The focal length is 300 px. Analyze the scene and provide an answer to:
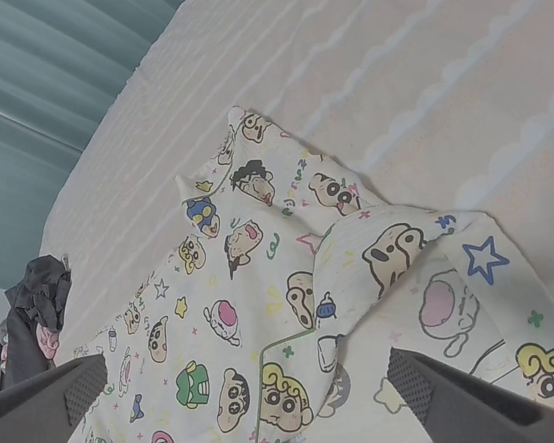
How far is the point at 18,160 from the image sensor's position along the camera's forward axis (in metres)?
1.365

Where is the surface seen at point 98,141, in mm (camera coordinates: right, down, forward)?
(-688, -310, 1024)

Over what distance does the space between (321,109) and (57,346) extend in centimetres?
79.6

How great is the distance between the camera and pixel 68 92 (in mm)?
1262

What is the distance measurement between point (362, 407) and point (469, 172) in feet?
0.530

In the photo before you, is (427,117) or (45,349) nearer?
(427,117)

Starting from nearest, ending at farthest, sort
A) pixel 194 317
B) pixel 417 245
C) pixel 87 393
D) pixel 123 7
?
pixel 87 393 → pixel 417 245 → pixel 194 317 → pixel 123 7

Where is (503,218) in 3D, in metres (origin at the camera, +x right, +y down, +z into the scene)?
(0.133, -0.001, 0.156)

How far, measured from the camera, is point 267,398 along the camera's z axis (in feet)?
0.643

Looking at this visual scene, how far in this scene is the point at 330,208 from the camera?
0.227 m

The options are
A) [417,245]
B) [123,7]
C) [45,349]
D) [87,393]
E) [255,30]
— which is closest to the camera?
[87,393]

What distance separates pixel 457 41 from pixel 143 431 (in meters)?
0.494

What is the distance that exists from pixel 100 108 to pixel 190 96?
1242 mm

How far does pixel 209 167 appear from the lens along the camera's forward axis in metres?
0.372

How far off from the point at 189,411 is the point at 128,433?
0.130m

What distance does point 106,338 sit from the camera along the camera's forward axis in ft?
1.347

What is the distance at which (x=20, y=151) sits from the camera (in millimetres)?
1331

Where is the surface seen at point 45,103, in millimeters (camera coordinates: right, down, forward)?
(-1210, -622, 1240)

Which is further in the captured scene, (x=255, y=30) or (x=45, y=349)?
(x=45, y=349)

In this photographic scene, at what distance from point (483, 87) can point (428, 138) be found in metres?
0.055

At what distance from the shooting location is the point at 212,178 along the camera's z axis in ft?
1.175

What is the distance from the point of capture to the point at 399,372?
0.289 ft
